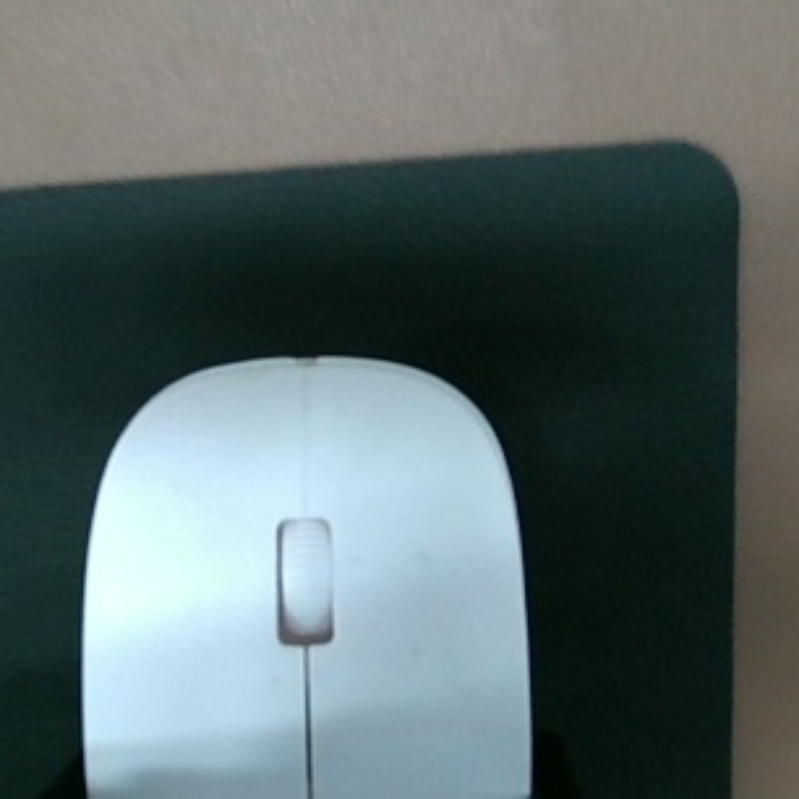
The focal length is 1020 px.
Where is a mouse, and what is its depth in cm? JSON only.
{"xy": [306, 643], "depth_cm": 12.5}
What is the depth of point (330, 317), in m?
0.161
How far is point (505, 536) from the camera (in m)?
0.132
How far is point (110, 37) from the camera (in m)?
0.151
